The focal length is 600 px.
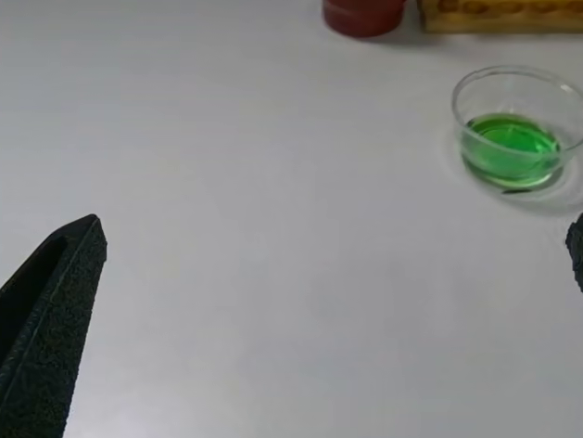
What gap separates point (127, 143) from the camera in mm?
419

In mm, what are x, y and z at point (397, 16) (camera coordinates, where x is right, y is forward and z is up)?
(87, 498, 165)

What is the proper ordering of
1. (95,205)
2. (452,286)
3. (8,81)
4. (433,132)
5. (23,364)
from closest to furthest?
(23,364) → (452,286) → (95,205) → (433,132) → (8,81)

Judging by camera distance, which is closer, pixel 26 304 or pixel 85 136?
pixel 26 304

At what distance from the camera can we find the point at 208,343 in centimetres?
31.5

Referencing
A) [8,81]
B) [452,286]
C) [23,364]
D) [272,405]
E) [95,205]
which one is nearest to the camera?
[23,364]

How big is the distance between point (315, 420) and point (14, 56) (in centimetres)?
38.6

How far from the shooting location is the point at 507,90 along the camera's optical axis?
1.459 ft

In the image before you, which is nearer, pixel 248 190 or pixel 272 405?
pixel 272 405

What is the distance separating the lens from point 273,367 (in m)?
0.305

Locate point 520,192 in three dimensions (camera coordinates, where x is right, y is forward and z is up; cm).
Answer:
(14.6, 38.2, 1.7)

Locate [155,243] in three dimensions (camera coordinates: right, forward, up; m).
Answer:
(-0.082, 0.360, -0.015)

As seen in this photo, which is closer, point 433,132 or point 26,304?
point 26,304

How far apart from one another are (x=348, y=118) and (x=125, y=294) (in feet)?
0.657

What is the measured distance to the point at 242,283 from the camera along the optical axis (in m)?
0.340

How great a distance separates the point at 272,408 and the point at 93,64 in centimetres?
32.0

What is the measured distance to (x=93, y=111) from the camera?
0.441 m

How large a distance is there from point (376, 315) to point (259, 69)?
0.234 meters

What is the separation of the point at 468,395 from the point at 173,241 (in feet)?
0.618

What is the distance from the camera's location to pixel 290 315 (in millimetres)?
325

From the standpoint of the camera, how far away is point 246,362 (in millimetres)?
307

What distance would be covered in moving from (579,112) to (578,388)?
0.216 metres

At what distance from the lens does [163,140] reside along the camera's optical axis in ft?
1.379
